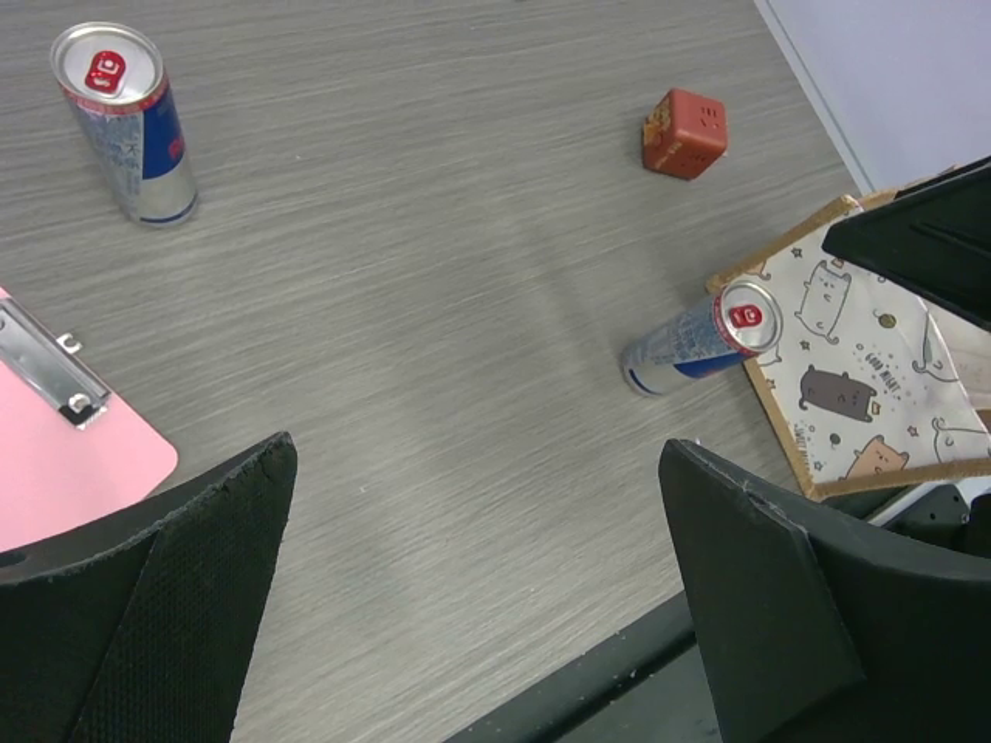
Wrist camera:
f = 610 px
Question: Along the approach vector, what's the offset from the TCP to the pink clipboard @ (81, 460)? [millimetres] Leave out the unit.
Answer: 120

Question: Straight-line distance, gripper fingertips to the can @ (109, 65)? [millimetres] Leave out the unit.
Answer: 319

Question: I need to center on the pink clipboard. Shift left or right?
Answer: left

